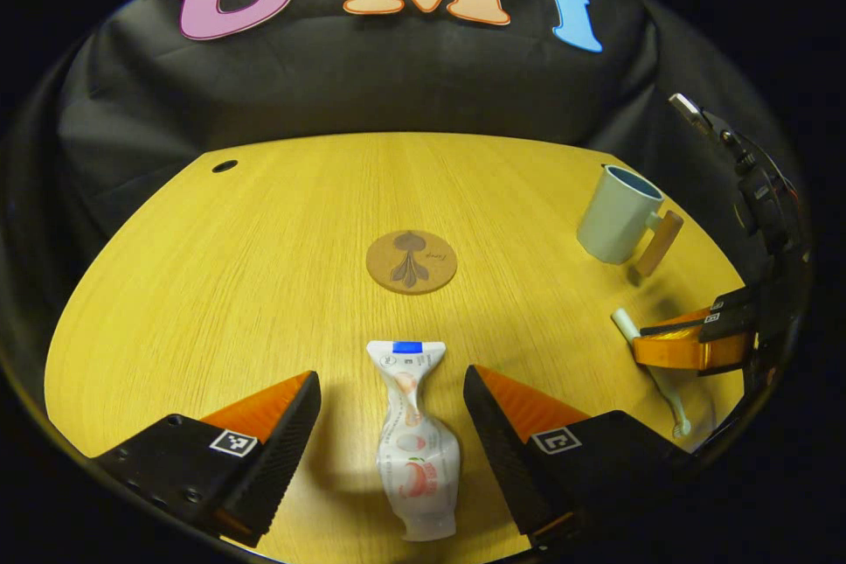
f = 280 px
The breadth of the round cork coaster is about 8.2 cm.
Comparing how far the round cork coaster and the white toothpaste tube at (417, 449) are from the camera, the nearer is the white toothpaste tube.
